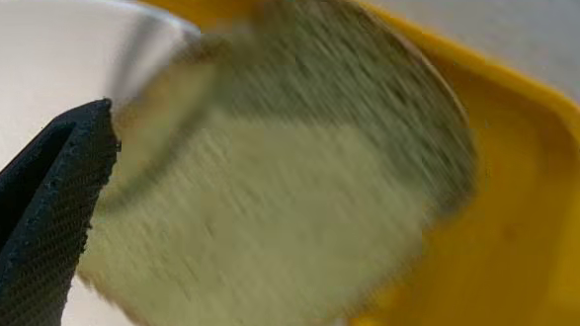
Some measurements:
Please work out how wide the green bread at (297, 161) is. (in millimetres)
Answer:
133mm wide.
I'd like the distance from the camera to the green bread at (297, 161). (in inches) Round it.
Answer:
The green bread at (297, 161) sits about 8in away.
